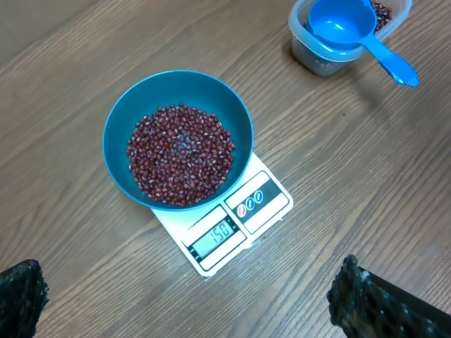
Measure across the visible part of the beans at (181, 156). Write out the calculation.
Actual span ≈ 13.2 cm
Edges: (130, 137), (228, 174)
Span in the image = √((228 − 130)² + (174 − 137)²) = 105 px
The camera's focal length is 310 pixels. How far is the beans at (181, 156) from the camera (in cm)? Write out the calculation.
Distance from the camera = focal length × actual span ÷ span in the image = 310 × 13.2 ÷ 105 = 39.0 cm
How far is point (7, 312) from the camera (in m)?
0.078
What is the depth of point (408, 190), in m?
0.404
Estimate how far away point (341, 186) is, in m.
0.411
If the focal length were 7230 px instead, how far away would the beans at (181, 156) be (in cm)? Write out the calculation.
Distance from the camera = focal length × actual span ÷ span in the image = 7230 × 13.2 ÷ 105 = 908.9 cm
